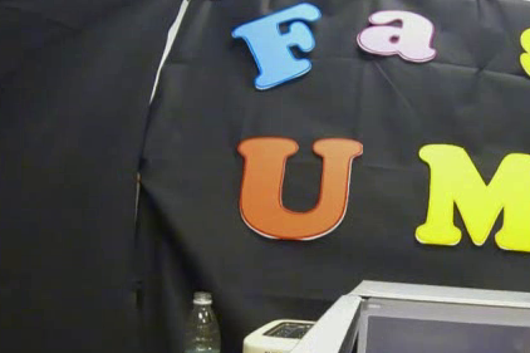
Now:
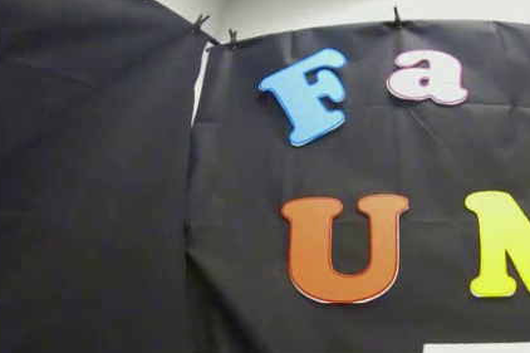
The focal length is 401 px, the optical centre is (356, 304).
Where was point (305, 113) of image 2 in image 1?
[273, 60]
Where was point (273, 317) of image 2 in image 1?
[219, 248]
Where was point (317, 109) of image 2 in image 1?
[285, 57]
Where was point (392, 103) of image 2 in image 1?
[360, 56]
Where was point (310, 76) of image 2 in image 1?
[283, 26]
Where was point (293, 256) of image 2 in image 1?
[244, 191]
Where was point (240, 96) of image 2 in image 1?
[213, 41]
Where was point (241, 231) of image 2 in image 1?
[196, 168]
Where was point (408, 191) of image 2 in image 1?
[364, 138]
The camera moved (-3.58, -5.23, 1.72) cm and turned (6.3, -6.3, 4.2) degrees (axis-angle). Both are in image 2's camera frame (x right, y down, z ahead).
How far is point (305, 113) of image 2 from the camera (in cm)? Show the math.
In image 1: (273, 60)
Lens distortion: too large to triangulate
Estimated depth ≈ 97.1 cm
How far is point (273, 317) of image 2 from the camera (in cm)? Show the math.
In image 1: (219, 248)
Lens distortion: too large to triangulate
Estimated depth ≈ 92.6 cm
